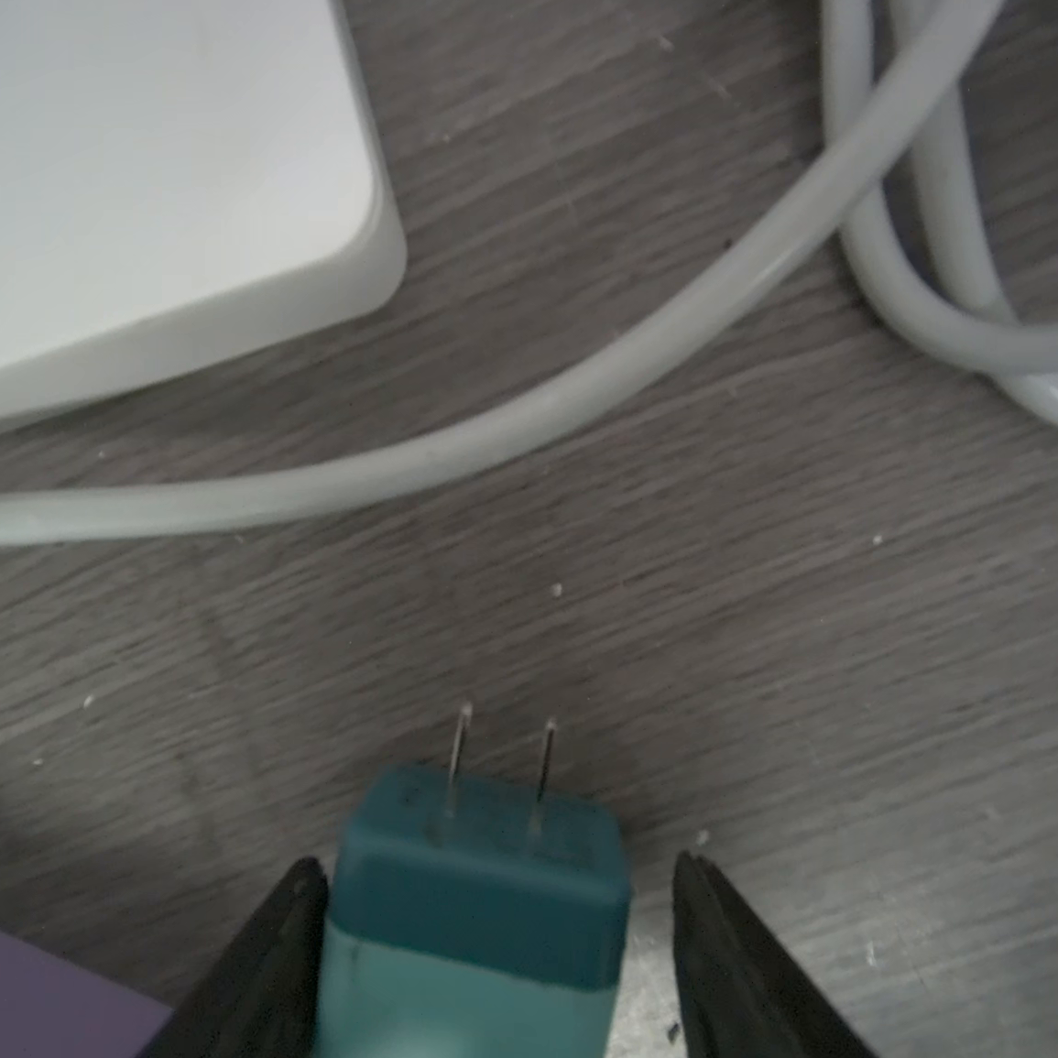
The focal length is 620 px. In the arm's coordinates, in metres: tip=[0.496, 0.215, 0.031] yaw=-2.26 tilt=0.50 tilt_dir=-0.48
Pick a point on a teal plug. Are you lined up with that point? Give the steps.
Teal plug: at (482, 894)
Going straight down, the gripper lands at: (515, 887)
Gap right in the image ≈ -0.001 m
Gap up in the image ≈ 0.008 m
Image right, in the arm's axes = (cos(yaw), sin(yaw)) = (cos(-2.26), sin(-2.26)) = (-0.636, -0.772)
Image up, in the arm's axes = (-sin(yaw), cos(yaw)) = (0.772, -0.636)
Move = gap right × image right + gap up × image up = -0.001 × (-0.636, -0.772) + 0.008 × (0.772, -0.636) = (0.007, -0.004) m
Goal = tip + move = (0.496, 0.215) + (0.007, -0.004) = (0.503, 0.211) m
Length of the move = √(0.007² + (-0.004)²) = 0.008 m
Lined up (within 0.02 m)? 0.008 < 0.02, so yes
